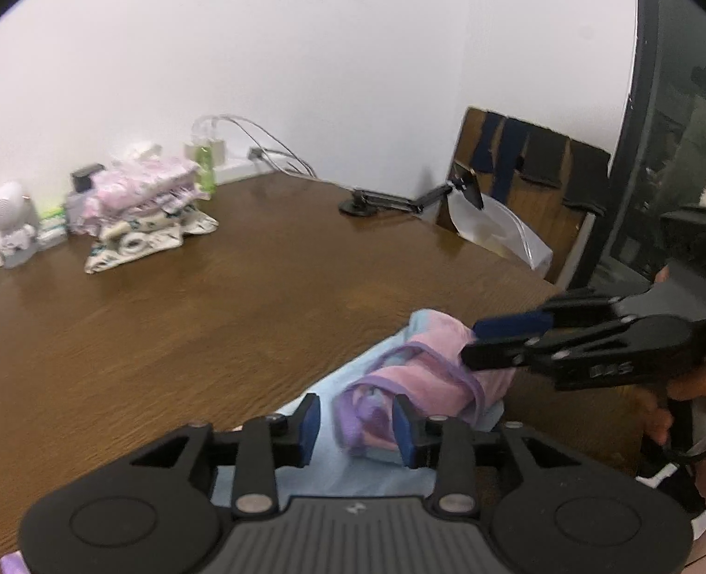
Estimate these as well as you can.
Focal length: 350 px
Compared with the surface at (506, 447), is the surface at (171, 172) farther from the camera?
A. No
B. Yes
B. Yes

Tell me the distance between the camera and the surface at (419, 426).
A. 105 millimetres
B. 175 millimetres
A. 105 millimetres

how far behind the surface at (214, 345), depth-wise, is the surface at (452, 204)?
A. 942 millimetres
B. 509 millimetres
C. 1746 millimetres
B. 509 millimetres

